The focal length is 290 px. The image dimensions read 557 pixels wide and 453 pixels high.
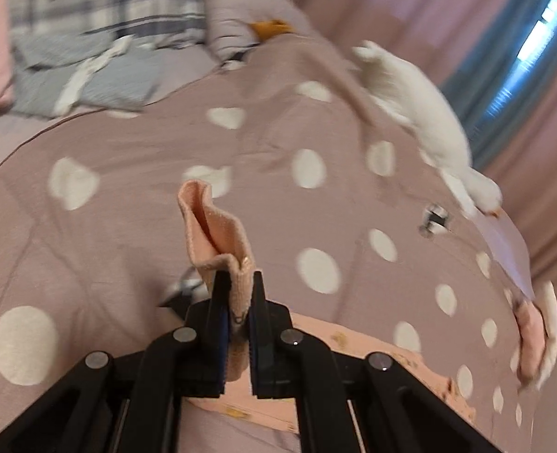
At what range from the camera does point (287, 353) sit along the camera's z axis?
0.243ft

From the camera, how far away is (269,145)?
45.5 cm

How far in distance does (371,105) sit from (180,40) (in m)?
0.500

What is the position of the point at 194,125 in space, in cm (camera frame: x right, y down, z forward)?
(-13.7, -16.9, 44.1)

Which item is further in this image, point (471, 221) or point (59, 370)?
point (471, 221)

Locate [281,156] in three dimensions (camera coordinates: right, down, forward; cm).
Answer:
(0.6, -11.3, 45.4)

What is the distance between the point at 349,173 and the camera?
0.532 metres

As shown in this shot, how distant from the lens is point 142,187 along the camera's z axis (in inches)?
12.27

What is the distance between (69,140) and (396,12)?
139.0 centimetres

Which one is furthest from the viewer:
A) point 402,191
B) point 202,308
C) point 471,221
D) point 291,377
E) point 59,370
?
point 471,221

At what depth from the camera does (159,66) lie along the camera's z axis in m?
0.454

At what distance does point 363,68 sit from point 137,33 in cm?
55.2

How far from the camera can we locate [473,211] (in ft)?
2.346

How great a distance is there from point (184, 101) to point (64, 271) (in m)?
0.382

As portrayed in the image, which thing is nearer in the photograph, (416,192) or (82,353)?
(82,353)

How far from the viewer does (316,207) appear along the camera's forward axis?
465 millimetres

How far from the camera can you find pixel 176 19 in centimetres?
53.5

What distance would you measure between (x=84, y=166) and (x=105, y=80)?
19.0 cm

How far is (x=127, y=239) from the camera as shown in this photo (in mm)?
265

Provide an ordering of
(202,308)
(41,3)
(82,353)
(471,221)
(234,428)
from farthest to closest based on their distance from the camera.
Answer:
(471,221)
(41,3)
(234,428)
(82,353)
(202,308)

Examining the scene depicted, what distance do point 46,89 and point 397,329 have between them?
2.139 feet

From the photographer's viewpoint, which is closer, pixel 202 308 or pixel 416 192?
pixel 202 308

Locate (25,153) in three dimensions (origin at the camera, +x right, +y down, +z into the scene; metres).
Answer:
(-0.305, -0.085, 0.238)
